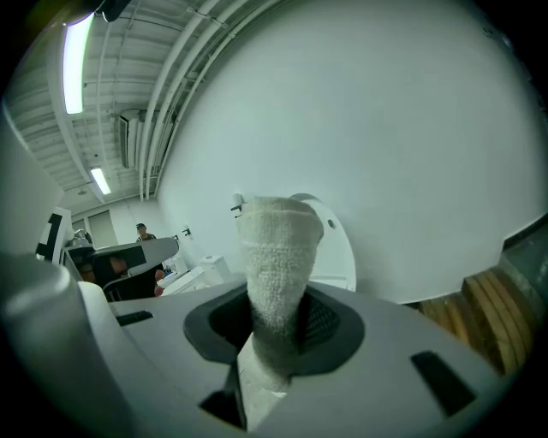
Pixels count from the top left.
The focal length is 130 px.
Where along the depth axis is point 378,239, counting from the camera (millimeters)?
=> 598 millimeters.
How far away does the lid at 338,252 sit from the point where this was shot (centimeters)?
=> 57.7 centimeters.
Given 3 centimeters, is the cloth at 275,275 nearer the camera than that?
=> No.
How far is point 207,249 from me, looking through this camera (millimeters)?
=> 1813 millimeters.
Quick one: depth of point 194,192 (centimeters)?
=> 155.6 centimeters.
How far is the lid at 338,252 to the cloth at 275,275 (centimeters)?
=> 60.9 centimeters.
